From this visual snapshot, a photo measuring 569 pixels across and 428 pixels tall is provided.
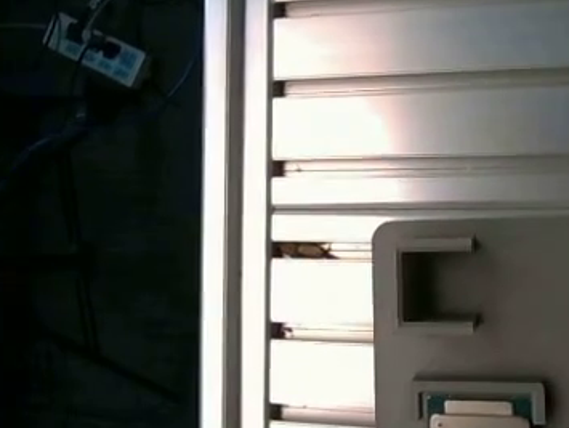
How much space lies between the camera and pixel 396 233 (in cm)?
28.5

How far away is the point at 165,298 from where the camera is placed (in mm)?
1288

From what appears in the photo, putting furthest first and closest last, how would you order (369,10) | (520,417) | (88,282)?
(88,282) → (369,10) → (520,417)

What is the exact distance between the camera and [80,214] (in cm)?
137.8

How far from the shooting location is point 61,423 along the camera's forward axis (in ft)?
4.460

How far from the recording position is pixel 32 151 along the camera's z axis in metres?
1.435

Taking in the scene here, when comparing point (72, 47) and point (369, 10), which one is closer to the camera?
point (369, 10)

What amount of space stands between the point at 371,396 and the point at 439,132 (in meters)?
0.127

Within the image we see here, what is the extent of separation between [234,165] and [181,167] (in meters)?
0.987

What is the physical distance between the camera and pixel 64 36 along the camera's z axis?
1.418 meters

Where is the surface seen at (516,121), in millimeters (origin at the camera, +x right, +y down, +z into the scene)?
(104, -42, 276)

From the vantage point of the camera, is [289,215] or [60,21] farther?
[60,21]

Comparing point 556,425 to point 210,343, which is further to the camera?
point 210,343

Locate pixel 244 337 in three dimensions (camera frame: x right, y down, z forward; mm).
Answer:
(-19, 61, 317)

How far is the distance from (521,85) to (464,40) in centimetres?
3.4

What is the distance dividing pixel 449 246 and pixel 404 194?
2.21 inches

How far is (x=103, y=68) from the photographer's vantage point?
1.373 metres

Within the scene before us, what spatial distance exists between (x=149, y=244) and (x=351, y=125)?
3.451ft

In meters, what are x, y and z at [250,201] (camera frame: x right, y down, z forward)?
(-0.016, -0.006, 0.318)

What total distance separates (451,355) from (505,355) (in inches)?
0.94

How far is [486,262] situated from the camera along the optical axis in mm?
272

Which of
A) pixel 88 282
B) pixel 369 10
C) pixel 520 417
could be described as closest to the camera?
pixel 520 417

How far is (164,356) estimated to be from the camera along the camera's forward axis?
1280 millimetres
